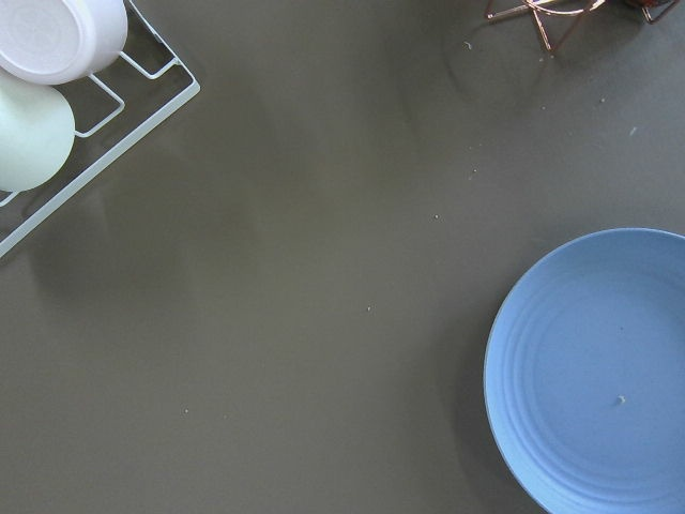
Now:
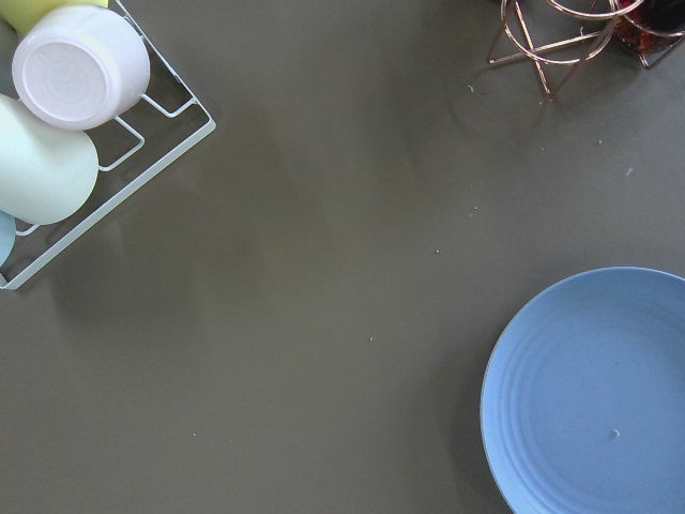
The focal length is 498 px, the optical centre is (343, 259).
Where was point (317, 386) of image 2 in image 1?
[313, 358]
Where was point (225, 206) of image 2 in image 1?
[212, 173]
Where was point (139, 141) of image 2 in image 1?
[119, 105]
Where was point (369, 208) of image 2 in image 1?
[364, 172]
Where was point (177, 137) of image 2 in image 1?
[159, 100]
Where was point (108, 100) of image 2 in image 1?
[82, 51]
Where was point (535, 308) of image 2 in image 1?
[539, 273]
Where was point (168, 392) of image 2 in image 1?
[158, 368]
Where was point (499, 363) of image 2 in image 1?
[502, 330]
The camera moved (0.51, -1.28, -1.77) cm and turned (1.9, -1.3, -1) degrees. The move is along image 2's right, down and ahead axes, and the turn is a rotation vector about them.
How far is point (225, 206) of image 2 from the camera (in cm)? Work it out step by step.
In image 1: (212, 173)
Lens distortion: small
With the camera's turn undone = (212, 173) rotated by (-1.9, 1.3, 1) degrees = (226, 188)
Shift in y = 188 - 206 = -18 px
Pixels from centre = 188 - 259 = -71 px
Depth = (focal length × move down - pixels from centre × move ahead) / shift = (498 × (-1.28) - (-71) × (-1.77)) / (-18) = (-637.44 - 125.67) / (-18) = -763.11 / (-18) = 42.4 cm
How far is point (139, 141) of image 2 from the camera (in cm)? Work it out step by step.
In image 1: (119, 105)
Lens distortion: small
With the camera's turn undone = (119, 105) rotated by (-1.9, 1.3, 1) degrees = (137, 121)
Shift in y = 121 - 141 = -20 px
Pixels from centre = 121 - 259 = -138 px
Depth = (focal length × move down - pixels from centre × move ahead) / shift = (498 × (-1.28) - (-138) × (-1.77)) / (-20) = (-637.44 - 244.26) / (-20) = -881.7 / (-20) = 44.1 cm
